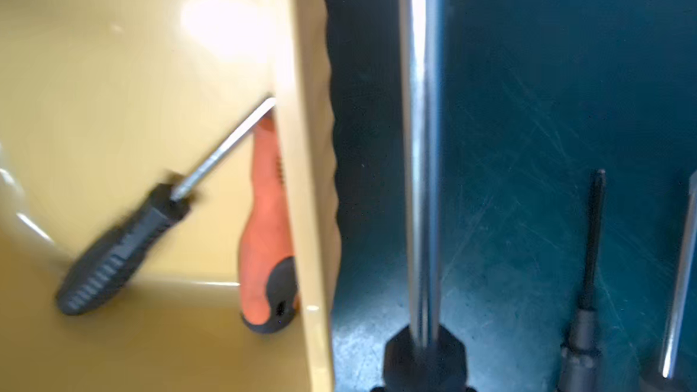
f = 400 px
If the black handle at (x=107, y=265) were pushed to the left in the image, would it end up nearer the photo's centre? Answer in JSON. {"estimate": "no"}
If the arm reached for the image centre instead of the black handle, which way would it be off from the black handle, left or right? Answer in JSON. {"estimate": "right"}
